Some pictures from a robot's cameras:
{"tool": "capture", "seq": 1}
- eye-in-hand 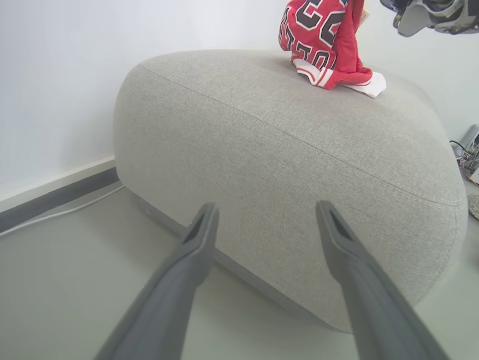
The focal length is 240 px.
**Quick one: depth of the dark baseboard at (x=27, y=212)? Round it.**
53 cm

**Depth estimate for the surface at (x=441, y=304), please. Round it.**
49 cm

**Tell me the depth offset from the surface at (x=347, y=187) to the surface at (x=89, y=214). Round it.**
31 cm

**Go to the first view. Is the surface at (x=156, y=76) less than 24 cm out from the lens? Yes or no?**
no

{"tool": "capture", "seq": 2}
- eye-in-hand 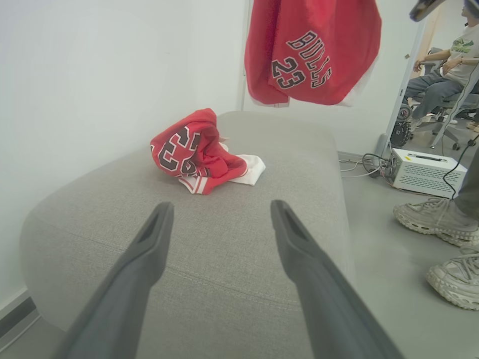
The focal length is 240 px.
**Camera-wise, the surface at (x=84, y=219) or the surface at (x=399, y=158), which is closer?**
the surface at (x=84, y=219)

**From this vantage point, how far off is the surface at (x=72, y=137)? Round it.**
59 cm

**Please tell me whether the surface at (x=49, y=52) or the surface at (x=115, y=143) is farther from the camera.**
the surface at (x=115, y=143)

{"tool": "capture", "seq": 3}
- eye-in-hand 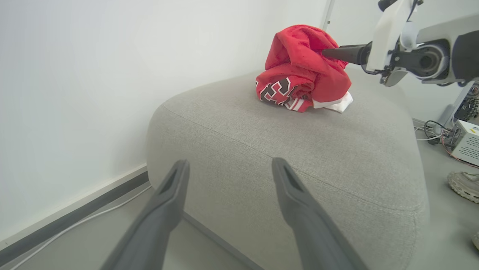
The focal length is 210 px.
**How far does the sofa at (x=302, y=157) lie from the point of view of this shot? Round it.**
32 cm

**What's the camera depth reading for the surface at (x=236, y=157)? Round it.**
35 cm

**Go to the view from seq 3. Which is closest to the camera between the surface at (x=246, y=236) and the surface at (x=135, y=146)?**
the surface at (x=246, y=236)

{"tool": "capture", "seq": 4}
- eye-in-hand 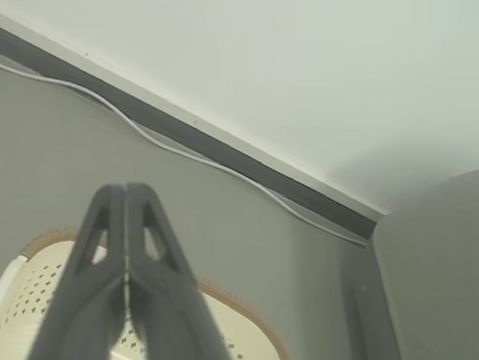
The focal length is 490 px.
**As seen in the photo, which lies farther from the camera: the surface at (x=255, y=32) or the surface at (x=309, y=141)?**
the surface at (x=309, y=141)

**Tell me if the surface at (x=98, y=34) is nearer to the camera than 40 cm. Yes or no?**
no

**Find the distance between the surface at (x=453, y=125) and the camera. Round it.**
83 cm

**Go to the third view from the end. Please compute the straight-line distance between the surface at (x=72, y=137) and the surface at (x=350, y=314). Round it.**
71 cm

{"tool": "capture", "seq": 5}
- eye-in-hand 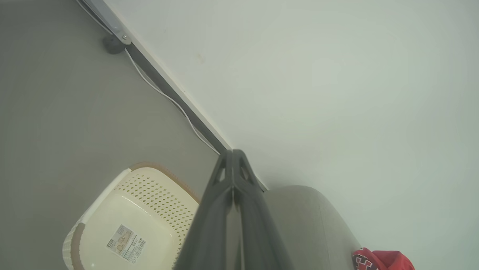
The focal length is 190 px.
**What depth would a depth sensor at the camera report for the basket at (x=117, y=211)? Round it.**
44 cm

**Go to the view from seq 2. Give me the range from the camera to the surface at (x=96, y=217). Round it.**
36 cm

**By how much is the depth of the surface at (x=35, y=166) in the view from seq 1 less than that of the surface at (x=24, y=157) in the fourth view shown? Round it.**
12 cm

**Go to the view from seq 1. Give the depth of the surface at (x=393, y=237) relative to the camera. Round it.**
24 cm

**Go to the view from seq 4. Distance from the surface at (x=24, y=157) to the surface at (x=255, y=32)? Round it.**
38 cm

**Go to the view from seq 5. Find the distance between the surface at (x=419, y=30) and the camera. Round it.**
49 cm

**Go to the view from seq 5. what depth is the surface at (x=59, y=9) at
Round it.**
54 cm

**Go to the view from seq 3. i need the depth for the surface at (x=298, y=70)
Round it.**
38 cm

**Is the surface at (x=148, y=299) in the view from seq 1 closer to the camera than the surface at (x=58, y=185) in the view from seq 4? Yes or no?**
yes

